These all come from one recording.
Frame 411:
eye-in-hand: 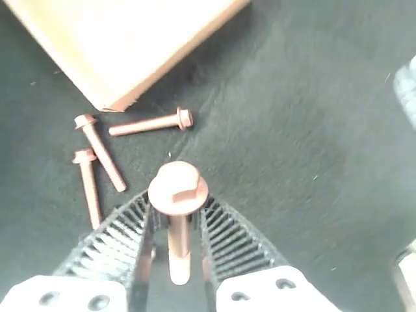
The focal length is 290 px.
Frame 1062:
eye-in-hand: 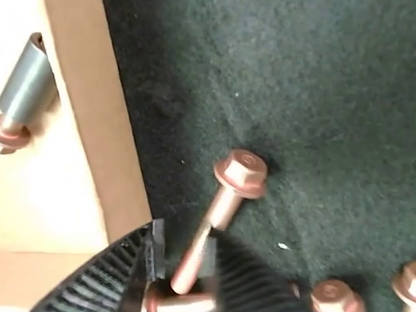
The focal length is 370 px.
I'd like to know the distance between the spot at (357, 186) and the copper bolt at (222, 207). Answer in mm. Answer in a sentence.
The real-world distance between the spot at (357, 186) and the copper bolt at (222, 207) is approximately 58 millimetres.

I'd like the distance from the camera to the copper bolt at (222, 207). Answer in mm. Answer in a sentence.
The range from the camera to the copper bolt at (222, 207) is 166 millimetres.

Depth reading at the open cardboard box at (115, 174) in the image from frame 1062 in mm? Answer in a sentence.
The open cardboard box at (115, 174) in the image from frame 1062 appears at a camera distance of 160 millimetres.

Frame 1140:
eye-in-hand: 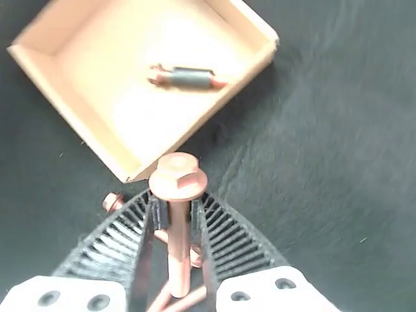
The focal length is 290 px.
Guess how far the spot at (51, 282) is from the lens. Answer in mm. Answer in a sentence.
Looking through the camera, the spot at (51, 282) is about 75 millimetres away.

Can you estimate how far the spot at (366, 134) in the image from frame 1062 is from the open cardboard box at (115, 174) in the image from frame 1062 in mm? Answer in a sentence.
Measured in 3D, the distance from the open cardboard box at (115, 174) in the image from frame 1062 to the spot at (366, 134) in the image from frame 1062 is 105 millimetres.

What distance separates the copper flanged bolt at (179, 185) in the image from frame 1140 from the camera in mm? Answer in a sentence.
The copper flanged bolt at (179, 185) in the image from frame 1140 is at a depth of 115 millimetres.

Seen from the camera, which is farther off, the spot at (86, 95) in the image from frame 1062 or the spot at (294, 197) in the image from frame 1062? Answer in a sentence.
Between the spot at (86, 95) in the image from frame 1062 and the spot at (294, 197) in the image from frame 1062, the object deeper in the scene is the spot at (294, 197) in the image from frame 1062.

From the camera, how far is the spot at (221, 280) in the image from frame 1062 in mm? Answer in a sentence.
Looking through the camera, the spot at (221, 280) in the image from frame 1062 is about 98 millimetres away.

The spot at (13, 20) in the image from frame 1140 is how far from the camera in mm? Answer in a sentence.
The spot at (13, 20) in the image from frame 1140 is at a depth of 298 millimetres.

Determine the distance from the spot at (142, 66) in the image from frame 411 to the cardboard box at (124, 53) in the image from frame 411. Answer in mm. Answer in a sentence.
The spot at (142, 66) in the image from frame 411 and the cardboard box at (124, 53) in the image from frame 411 sit about 20 millimetres from each other.

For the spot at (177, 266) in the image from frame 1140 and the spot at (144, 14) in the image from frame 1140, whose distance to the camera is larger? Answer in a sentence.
Between the spot at (177, 266) in the image from frame 1140 and the spot at (144, 14) in the image from frame 1140, the object deeper in the scene is the spot at (144, 14) in the image from frame 1140.

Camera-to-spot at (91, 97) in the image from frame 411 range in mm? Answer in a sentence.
The estimated depth of the spot at (91, 97) in the image from frame 411 from the camera is 242 millimetres.

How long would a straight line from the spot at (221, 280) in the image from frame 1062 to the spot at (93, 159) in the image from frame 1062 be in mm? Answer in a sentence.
The real-world distance between the spot at (221, 280) in the image from frame 1062 and the spot at (93, 159) in the image from frame 1062 is approximately 74 millimetres.

